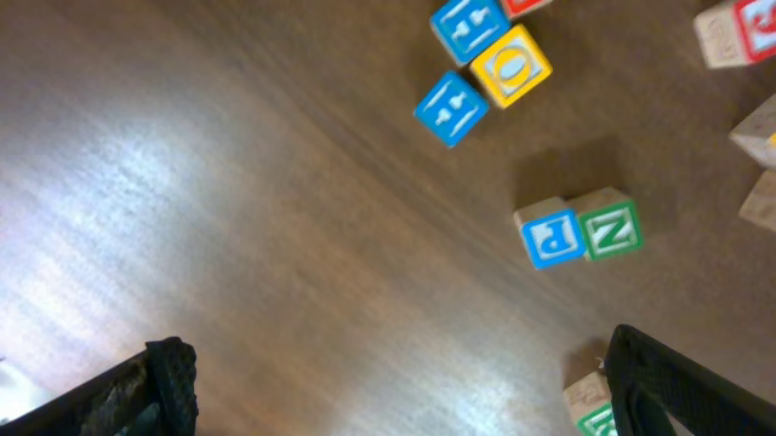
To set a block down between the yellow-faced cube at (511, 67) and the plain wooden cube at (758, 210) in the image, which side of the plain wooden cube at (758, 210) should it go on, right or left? left
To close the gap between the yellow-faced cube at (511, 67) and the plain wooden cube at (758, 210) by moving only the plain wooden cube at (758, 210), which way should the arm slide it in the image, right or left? left
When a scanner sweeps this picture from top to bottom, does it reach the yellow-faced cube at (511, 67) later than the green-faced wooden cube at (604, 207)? no
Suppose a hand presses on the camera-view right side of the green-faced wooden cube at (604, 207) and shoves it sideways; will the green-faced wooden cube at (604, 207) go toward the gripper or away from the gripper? toward the gripper
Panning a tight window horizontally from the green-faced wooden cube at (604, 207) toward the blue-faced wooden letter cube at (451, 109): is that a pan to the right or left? left
